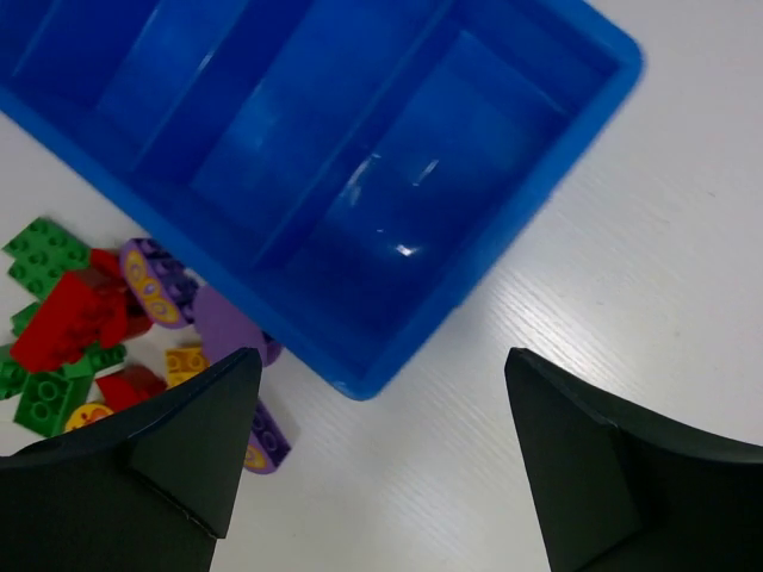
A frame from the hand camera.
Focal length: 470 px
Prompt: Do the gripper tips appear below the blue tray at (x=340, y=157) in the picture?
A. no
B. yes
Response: B

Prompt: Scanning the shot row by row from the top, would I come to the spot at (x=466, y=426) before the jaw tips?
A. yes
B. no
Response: B

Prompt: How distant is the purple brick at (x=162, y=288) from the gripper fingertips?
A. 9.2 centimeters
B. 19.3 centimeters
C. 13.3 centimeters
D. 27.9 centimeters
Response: B

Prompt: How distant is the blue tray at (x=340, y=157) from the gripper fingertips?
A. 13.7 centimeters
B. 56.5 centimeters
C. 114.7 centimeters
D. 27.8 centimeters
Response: A

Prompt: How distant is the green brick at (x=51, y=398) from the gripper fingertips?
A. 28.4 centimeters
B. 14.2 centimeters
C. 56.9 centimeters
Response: A

